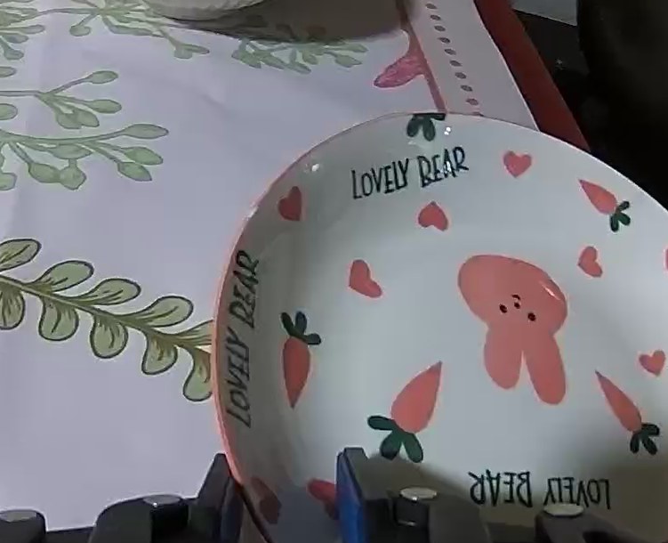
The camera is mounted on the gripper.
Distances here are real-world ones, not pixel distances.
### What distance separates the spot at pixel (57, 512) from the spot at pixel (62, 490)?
Estimated: 6mm.

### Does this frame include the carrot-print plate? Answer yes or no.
Yes

